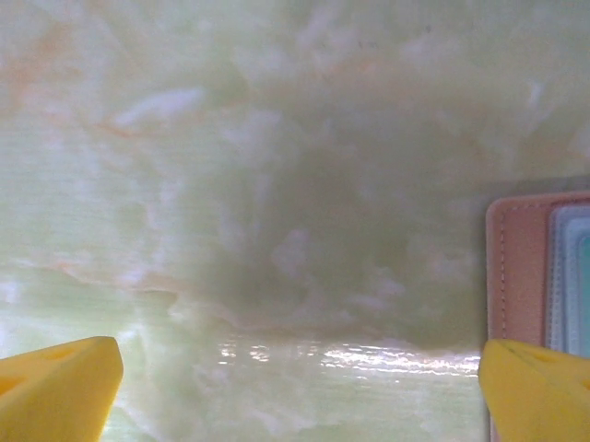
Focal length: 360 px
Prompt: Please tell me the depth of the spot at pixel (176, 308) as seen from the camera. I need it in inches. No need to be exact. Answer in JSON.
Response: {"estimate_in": 5}

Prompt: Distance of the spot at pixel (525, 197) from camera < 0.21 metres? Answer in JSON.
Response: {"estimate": true}

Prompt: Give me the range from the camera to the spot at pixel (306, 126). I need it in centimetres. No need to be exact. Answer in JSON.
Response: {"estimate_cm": 11}

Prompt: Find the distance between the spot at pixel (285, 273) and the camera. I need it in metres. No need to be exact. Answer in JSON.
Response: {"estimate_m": 0.12}

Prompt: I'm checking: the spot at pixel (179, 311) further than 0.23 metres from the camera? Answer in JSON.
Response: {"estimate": false}

